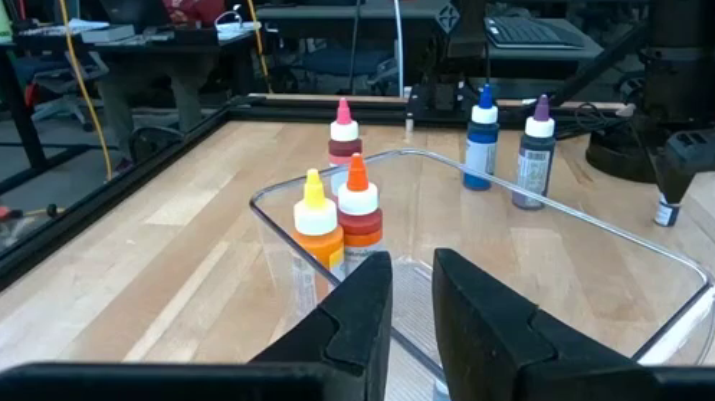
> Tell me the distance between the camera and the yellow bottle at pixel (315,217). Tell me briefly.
30.0 cm from the camera.
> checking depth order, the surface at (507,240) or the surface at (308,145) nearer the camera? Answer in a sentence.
I'd say the surface at (507,240).
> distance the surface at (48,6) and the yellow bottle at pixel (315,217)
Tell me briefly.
Close to 312.6 cm.
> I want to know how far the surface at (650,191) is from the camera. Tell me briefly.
52.4 cm or so.
